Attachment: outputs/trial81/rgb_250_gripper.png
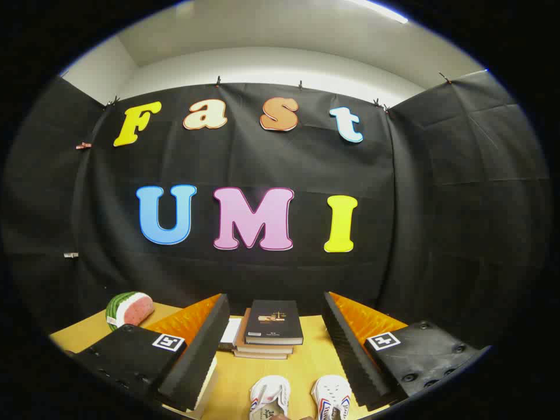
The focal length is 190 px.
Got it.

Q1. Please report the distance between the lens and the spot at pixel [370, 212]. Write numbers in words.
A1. Thirty-six inches

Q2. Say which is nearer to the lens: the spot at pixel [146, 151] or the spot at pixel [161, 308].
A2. The spot at pixel [161, 308]

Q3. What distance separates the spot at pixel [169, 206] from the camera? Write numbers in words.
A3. Thirty-one inches

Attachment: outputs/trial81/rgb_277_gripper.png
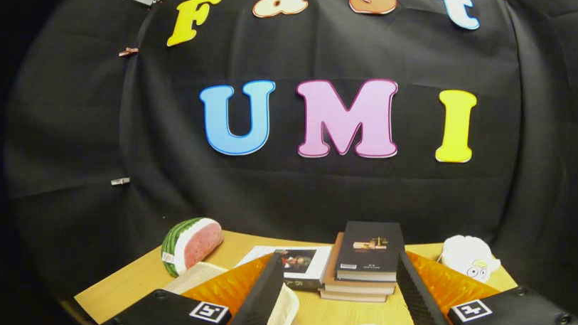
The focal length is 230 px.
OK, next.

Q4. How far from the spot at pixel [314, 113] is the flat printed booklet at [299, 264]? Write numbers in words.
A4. Twenty-two inches

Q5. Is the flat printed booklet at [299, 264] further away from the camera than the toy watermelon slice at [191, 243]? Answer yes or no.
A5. No

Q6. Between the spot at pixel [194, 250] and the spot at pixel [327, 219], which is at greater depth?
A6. The spot at pixel [327, 219]

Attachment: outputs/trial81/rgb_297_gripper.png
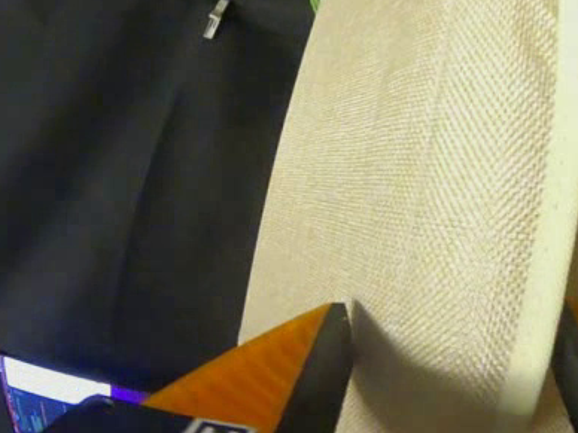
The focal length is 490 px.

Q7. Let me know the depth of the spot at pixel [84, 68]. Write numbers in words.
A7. Forty-two inches

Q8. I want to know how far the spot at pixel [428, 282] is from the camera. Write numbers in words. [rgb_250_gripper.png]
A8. Twenty-six inches

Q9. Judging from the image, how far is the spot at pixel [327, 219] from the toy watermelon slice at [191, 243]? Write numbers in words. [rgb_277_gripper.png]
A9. Twenty inches

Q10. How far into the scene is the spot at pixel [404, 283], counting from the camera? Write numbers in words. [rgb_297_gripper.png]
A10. Six inches

